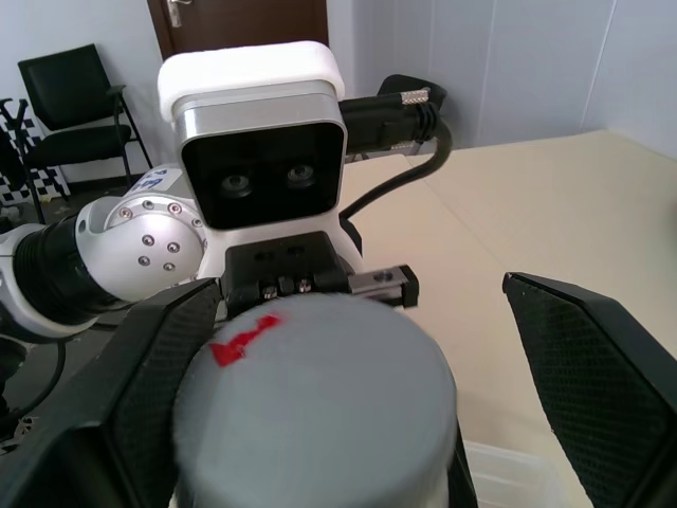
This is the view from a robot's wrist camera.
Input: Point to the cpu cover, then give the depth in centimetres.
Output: not in this picture
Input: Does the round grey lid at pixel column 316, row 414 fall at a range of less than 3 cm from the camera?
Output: no
